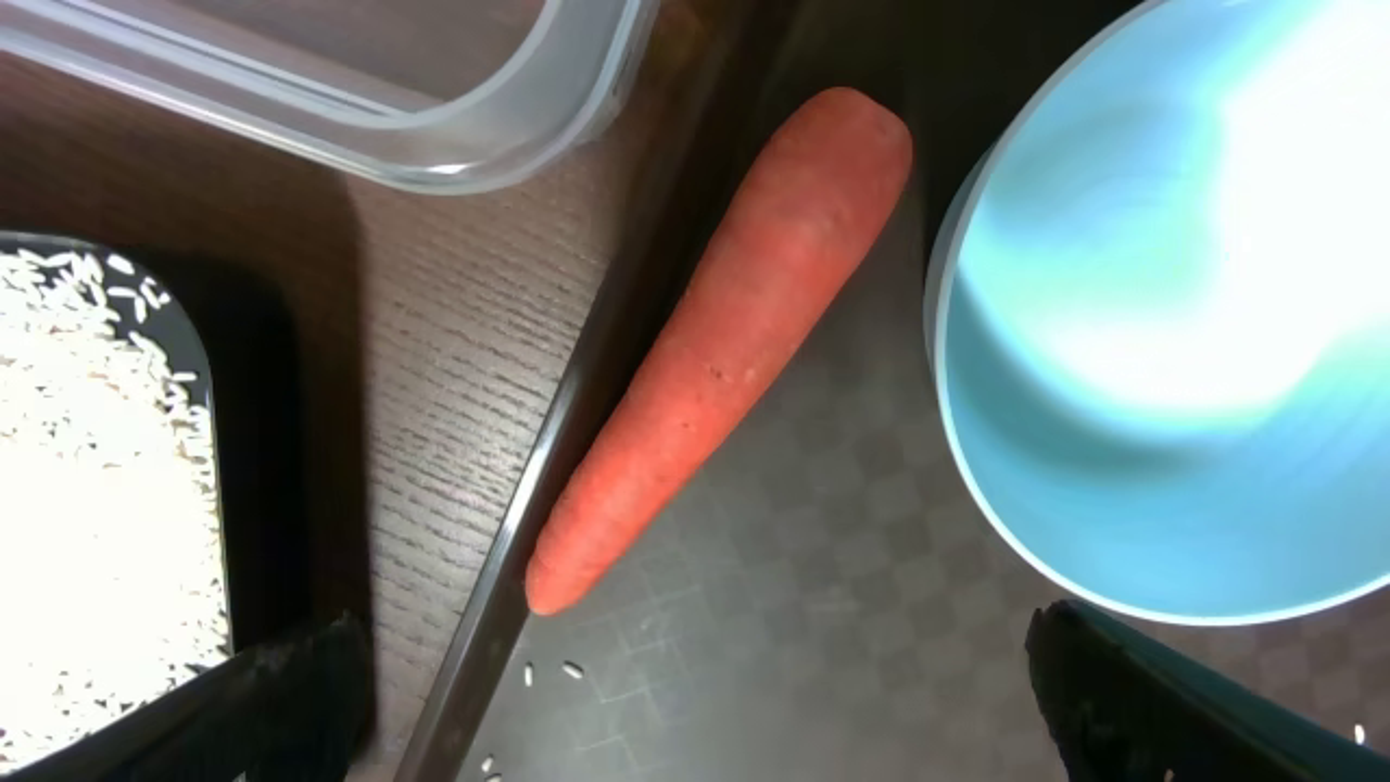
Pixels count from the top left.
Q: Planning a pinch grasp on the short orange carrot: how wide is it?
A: 25mm
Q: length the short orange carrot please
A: 135mm
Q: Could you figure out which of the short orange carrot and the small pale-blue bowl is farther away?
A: The small pale-blue bowl
